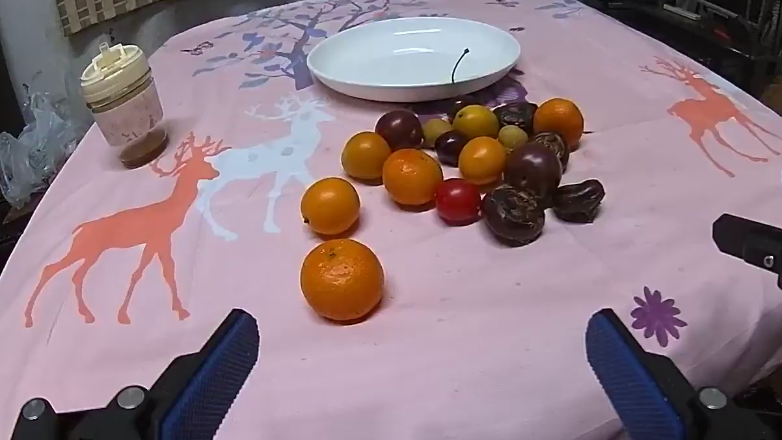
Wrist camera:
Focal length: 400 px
the red tomato grasp width ... 2.9 centimetres
more distant of the jar at [120, 92] / the red tomato ... The jar
